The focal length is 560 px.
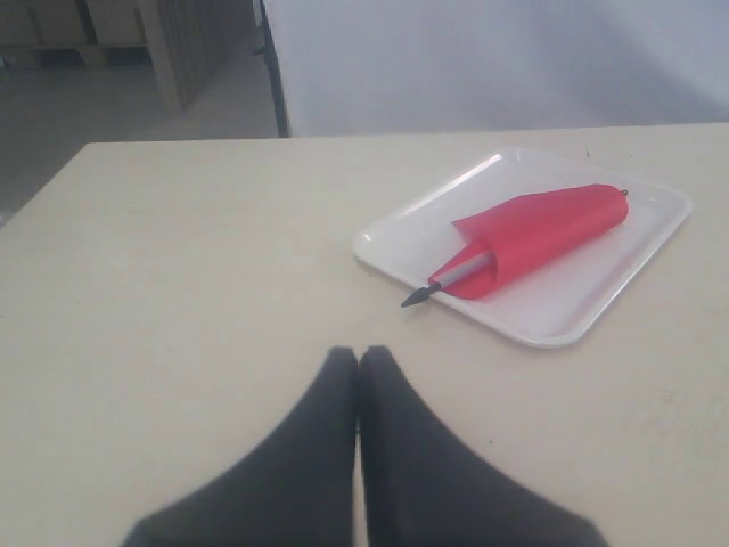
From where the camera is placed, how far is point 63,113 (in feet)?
8.528

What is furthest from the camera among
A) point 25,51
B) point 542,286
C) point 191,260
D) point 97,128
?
point 25,51

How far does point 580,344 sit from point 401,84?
2.005 feet

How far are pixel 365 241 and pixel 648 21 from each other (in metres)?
0.599

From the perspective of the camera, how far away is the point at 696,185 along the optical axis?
53.2cm

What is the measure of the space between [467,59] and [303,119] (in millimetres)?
274

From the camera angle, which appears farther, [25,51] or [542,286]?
[25,51]

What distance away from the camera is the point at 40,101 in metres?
2.731

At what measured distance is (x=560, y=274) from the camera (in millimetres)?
428

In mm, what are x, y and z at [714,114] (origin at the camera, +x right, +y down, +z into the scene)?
(523, -199, 842)

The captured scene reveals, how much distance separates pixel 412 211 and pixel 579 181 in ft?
0.545

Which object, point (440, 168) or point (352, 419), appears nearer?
point (352, 419)

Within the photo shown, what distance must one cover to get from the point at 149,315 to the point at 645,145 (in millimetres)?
524

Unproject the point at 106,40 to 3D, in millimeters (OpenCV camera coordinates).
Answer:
(-1351, -1097, 2992)

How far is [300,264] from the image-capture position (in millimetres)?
465

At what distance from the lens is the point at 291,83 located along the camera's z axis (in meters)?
0.879

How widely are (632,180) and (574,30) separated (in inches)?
15.47

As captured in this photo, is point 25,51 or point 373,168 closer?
point 373,168

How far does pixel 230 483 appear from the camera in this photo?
0.214ft

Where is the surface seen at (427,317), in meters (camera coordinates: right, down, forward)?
(0.047, 0.050, 0.401)

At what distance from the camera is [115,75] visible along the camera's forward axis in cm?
299.5

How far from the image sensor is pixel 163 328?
1.341 feet

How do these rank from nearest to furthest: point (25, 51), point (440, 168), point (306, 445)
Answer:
point (306, 445), point (440, 168), point (25, 51)
